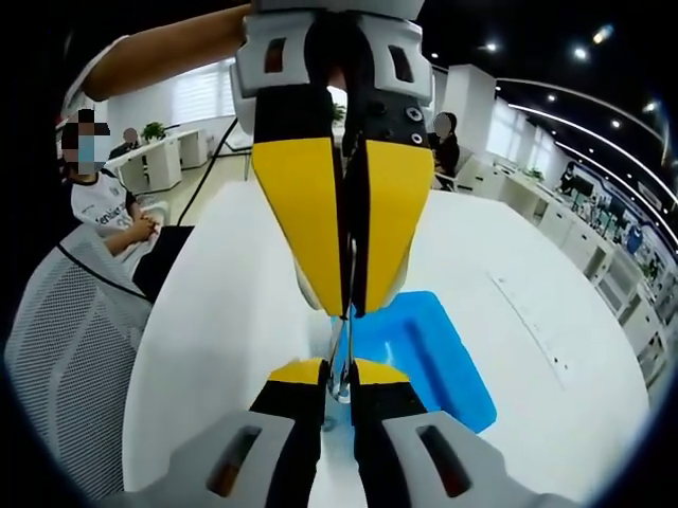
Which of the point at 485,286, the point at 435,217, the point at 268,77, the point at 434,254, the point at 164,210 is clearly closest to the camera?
the point at 268,77

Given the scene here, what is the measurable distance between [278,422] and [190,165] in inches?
175.58

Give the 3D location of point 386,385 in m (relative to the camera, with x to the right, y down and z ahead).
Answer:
(0.018, 0.050, 0.077)

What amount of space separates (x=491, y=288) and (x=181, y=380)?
1.568 ft

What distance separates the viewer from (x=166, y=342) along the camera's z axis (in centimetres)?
19.1

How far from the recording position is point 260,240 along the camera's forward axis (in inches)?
14.72

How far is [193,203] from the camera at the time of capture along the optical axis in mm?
2097

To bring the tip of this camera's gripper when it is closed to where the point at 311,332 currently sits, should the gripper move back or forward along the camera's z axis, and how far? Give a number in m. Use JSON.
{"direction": "forward", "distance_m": 0.118}

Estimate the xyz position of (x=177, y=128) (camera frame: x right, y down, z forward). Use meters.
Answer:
(-3.198, -2.538, 2.934)

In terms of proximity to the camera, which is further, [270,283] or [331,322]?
[270,283]

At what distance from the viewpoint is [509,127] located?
10.918ft

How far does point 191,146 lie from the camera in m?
2.93

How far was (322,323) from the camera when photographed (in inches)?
10.07

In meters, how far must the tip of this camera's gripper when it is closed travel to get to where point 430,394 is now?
0.14

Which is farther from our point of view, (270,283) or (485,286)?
(485,286)

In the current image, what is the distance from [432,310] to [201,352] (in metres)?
0.26

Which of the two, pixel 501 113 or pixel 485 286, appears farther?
pixel 501 113

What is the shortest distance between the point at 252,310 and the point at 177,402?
14.9 centimetres

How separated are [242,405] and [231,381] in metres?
0.03

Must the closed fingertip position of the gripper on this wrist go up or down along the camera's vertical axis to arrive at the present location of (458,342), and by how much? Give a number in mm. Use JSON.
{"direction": "down", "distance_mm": 21}

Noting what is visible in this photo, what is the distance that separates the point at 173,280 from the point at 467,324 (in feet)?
1.43

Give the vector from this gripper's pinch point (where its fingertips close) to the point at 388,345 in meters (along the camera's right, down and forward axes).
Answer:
(0.049, 0.037, 0.111)

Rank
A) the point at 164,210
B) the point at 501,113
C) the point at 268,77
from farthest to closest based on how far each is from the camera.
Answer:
the point at 501,113 > the point at 164,210 > the point at 268,77

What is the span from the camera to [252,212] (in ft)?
1.50

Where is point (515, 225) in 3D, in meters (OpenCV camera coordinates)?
(0.637, -0.119, 0.633)

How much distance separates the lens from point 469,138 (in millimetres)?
3304

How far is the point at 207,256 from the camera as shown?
323 millimetres
